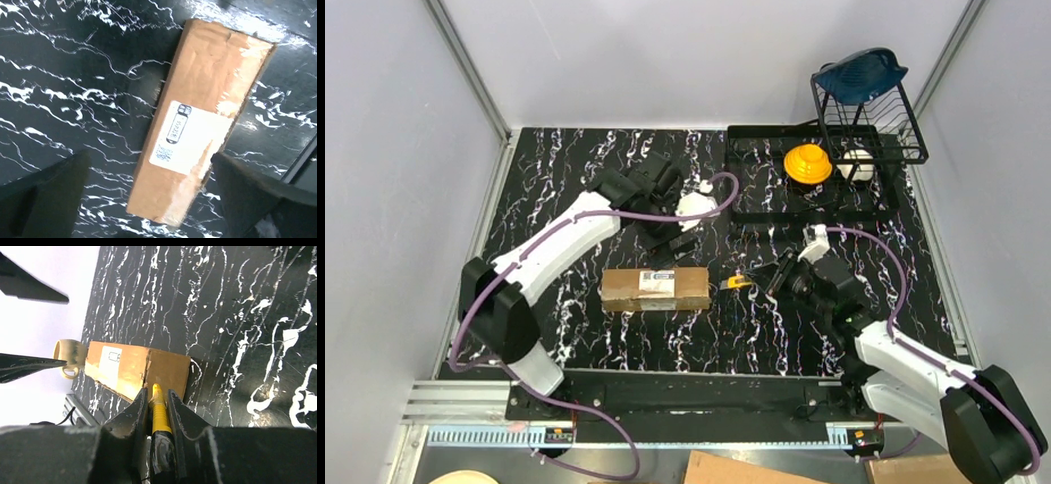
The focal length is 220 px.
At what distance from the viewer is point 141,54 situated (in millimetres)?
269

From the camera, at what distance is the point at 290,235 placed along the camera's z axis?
0.218 ft

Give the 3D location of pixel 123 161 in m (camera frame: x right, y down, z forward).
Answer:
(-0.053, 0.064, 0.330)

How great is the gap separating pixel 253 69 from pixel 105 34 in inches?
6.72

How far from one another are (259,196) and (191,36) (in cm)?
14.5

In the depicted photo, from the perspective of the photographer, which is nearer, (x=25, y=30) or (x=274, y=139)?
(x=25, y=30)

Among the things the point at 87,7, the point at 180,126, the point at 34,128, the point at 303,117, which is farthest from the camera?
the point at 34,128

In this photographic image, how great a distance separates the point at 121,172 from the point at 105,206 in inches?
3.01

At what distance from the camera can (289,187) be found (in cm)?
8.5

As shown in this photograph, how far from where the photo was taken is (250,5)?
9.61 inches

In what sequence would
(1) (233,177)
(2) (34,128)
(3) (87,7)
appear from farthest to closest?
1. (2) (34,128)
2. (3) (87,7)
3. (1) (233,177)

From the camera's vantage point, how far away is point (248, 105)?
28.7 cm

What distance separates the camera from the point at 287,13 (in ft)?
0.804

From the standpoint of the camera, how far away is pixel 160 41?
0.263 metres

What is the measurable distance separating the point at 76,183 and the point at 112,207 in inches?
10.55

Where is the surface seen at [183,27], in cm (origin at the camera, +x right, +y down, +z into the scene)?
(2.8, -10.4, 25.5)

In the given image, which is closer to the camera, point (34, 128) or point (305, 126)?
point (305, 126)

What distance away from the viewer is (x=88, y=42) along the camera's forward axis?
267mm

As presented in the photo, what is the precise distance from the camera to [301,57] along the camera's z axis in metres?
0.262

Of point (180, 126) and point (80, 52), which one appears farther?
point (80, 52)

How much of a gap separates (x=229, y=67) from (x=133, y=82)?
5.02 inches

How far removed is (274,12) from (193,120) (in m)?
0.152

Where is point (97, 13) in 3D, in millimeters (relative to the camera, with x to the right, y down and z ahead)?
(-71, -120, 254)
